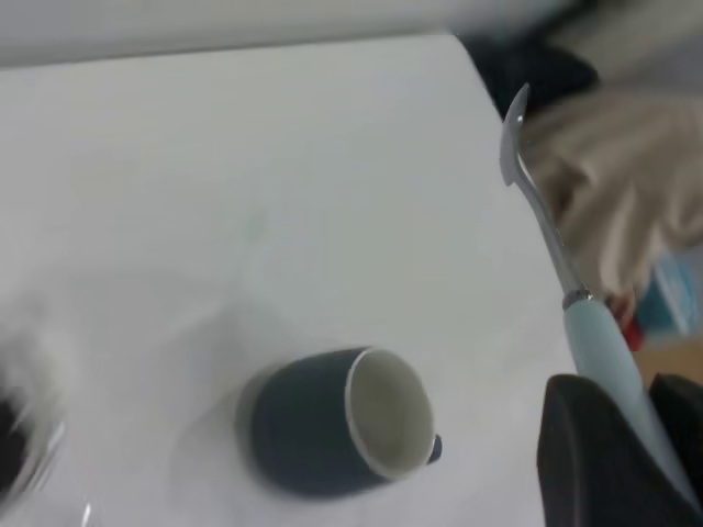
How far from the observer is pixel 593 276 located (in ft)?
3.460

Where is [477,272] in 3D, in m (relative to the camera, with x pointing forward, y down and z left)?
(0.708, 0.002, -0.124)

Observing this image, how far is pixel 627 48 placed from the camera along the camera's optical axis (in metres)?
1.293

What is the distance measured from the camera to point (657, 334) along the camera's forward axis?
1.530m

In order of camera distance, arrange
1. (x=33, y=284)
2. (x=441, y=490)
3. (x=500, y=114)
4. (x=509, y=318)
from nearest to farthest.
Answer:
(x=33, y=284)
(x=441, y=490)
(x=509, y=318)
(x=500, y=114)

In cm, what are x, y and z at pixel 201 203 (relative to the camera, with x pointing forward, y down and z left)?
(45.7, -4.6, 10.7)

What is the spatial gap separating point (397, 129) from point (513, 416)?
1.022ft

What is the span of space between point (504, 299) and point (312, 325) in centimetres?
30.5

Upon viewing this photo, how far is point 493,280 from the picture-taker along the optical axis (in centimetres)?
73.0

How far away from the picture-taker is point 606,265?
1.064m

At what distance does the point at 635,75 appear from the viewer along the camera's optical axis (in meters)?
1.351

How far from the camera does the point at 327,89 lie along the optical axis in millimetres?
616

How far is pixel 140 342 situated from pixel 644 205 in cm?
91.0

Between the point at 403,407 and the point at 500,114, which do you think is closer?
the point at 403,407

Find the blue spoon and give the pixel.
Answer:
[600,340]

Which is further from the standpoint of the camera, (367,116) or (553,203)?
(553,203)

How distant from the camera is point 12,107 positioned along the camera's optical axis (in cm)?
37.9

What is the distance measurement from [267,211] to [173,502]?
0.218m
